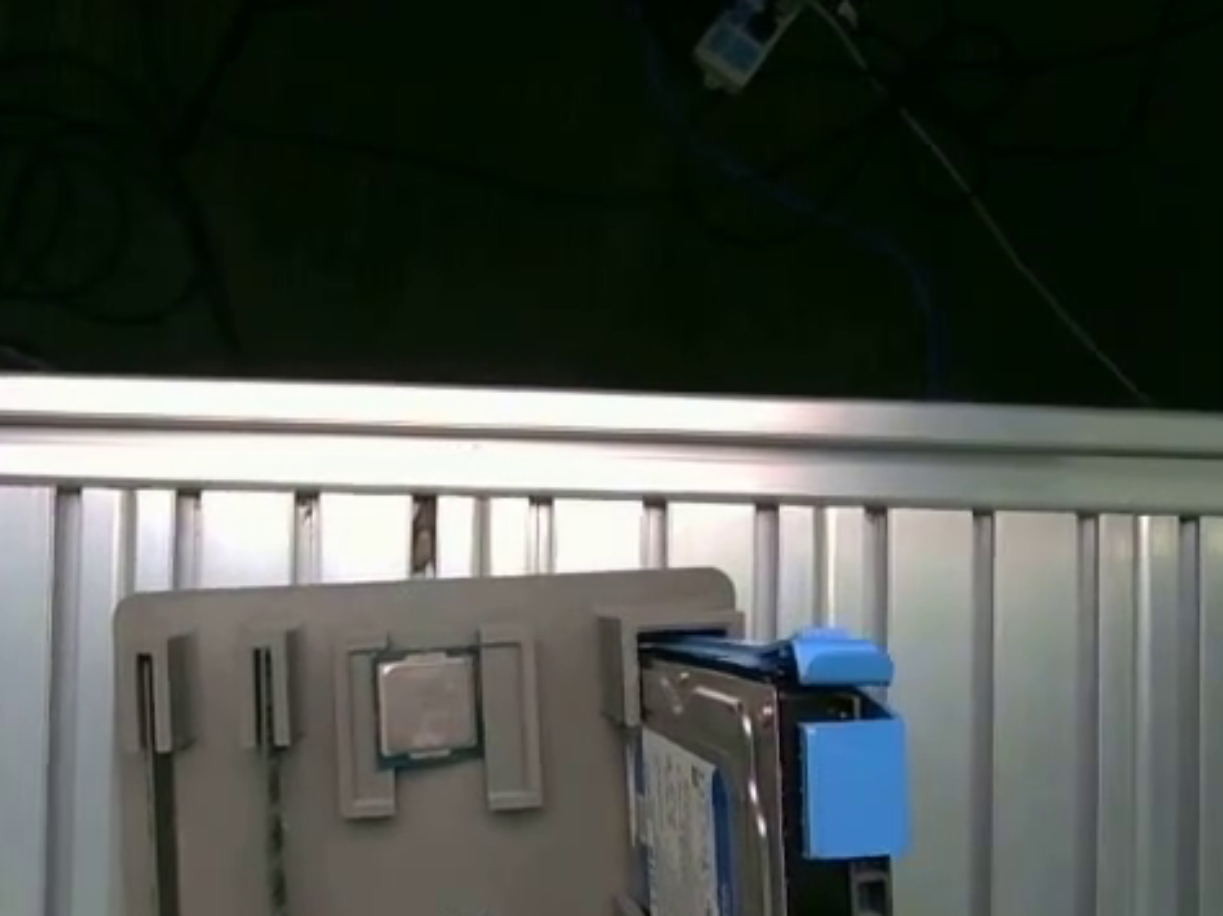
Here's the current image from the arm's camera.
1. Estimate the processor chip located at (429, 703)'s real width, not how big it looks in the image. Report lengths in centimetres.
Best guess: 3.2 cm.
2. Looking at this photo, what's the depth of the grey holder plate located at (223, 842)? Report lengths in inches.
About 13.1 in from the camera.
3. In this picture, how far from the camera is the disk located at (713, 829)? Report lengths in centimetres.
Maybe 23.8 cm.
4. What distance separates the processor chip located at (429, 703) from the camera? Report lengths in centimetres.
33.2 cm or so.
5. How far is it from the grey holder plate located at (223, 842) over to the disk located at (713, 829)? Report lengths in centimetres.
They're about 17.4 cm apart.
